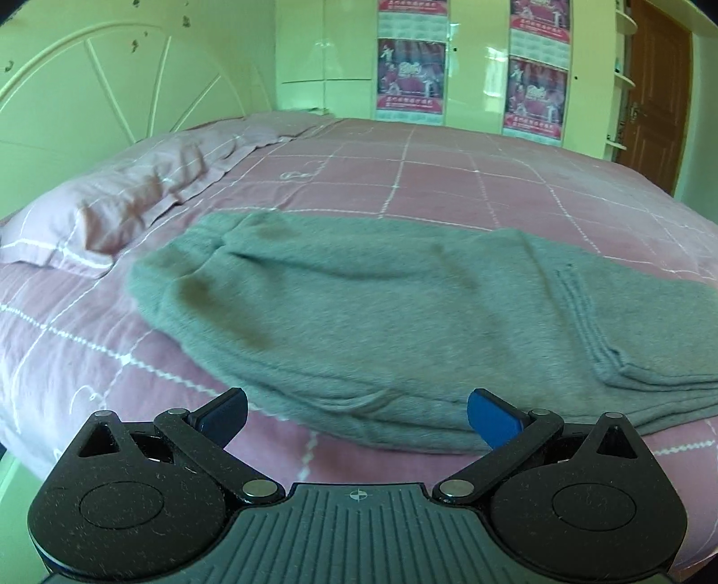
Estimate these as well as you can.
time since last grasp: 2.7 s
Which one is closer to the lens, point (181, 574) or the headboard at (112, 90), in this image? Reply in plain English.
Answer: Out of point (181, 574) and the headboard at (112, 90), closest to the camera is point (181, 574).
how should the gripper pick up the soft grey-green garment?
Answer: pinch a raised fold of the fabric and lift slowly so it doesn't snag the bedding underneath.
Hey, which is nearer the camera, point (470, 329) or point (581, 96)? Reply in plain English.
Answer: Of point (470, 329) and point (581, 96), the camera is closer to point (470, 329).
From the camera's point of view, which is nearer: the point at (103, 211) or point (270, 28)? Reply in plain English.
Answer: Comparing the point at (103, 211) and point (270, 28), the smaller distance from the camera belongs to the point at (103, 211).
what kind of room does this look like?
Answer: it looks like a bedroom, with a big bed taking up most of the view.
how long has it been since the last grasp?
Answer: 2.7 s
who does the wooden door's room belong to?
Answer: can't tell from the photo
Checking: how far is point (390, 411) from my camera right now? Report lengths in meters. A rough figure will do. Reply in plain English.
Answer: Relative to the camera, point (390, 411) sits at a depth of 0.15 m.
